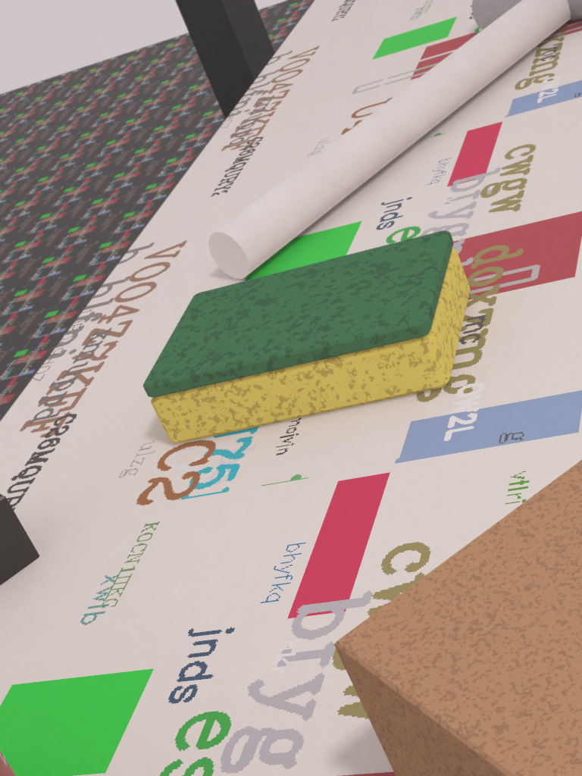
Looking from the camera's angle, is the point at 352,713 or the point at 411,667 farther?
the point at 352,713

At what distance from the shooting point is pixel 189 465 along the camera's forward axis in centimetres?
49.2

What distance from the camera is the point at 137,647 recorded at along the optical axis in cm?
40.7

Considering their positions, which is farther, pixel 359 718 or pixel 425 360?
pixel 425 360

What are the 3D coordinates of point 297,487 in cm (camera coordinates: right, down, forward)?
(0.2, 3.3, 45.1)

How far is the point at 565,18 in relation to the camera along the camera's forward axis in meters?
0.755

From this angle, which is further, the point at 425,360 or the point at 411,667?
the point at 425,360

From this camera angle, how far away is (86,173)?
4.043 meters

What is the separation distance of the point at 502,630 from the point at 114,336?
37.1 centimetres

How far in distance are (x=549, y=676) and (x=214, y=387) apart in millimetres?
245

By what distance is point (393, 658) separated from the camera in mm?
288

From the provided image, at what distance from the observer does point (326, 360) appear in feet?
1.558

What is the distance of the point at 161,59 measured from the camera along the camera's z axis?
498.2 centimetres

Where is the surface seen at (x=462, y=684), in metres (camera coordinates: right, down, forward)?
(0.034, 0.059, 0.273)

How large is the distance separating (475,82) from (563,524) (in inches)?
17.50

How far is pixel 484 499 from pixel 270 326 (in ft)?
0.417

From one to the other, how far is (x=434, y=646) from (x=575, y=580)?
0.033m

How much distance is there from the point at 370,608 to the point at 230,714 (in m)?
0.049

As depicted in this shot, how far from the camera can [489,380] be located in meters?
0.464

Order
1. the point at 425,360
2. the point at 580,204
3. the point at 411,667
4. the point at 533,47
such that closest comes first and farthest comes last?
the point at 411,667 → the point at 425,360 → the point at 580,204 → the point at 533,47

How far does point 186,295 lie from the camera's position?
63.3cm

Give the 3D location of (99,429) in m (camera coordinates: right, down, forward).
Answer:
(-0.077, 0.017, 0.546)

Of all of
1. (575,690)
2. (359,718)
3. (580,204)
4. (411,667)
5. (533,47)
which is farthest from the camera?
(533,47)
